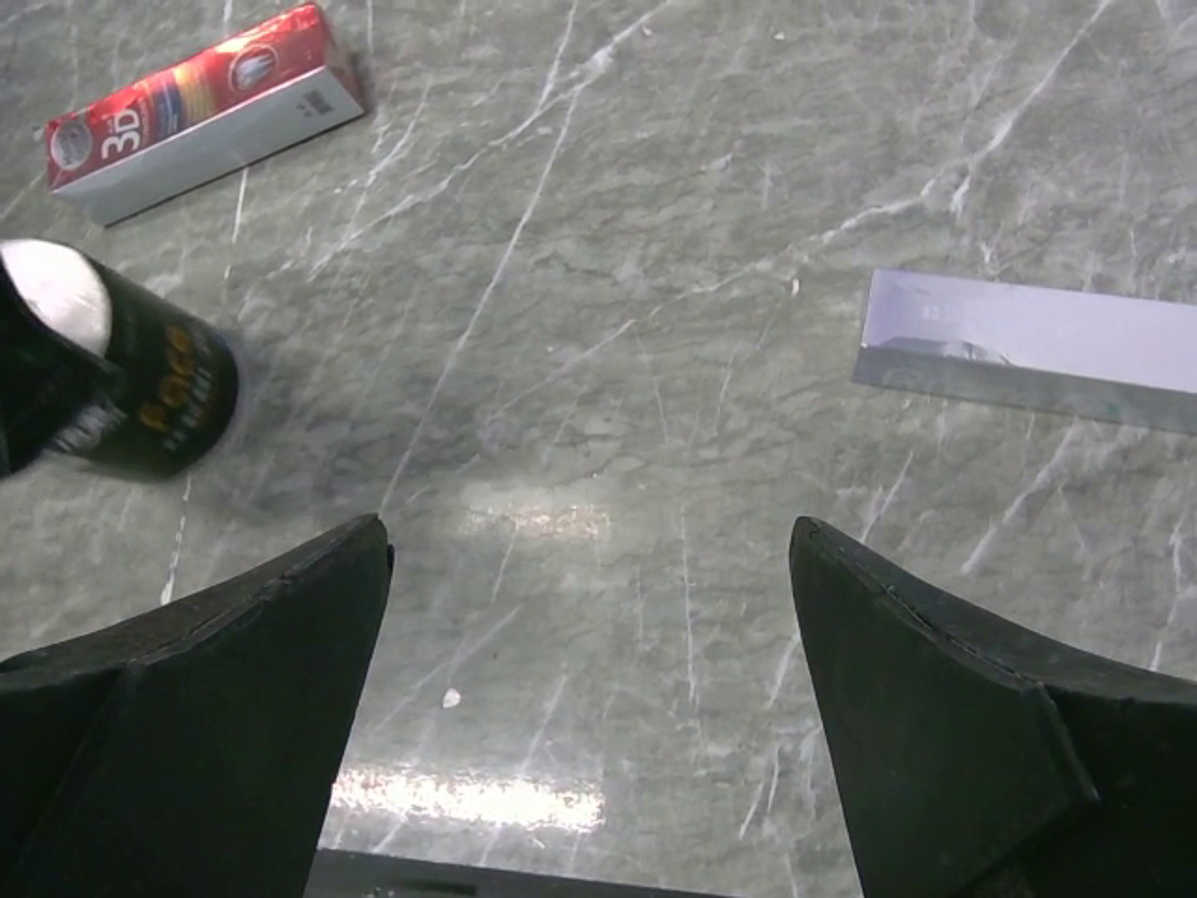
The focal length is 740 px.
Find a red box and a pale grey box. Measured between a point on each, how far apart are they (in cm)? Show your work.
Red box: at (272, 85), depth ≈ 42.4 cm
Pale grey box: at (1098, 356), depth ≈ 28.9 cm
Gap across the image ≈ 42.9 cm
Depth gap = 42.4 - 28.9 = 13.5 cm
Total distance = √(gap across the image² + depth gap²) = √(42.9² + 13.5²) = 45.0 cm
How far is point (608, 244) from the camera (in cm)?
39.6
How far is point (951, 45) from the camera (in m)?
0.383
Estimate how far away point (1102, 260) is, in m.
0.340
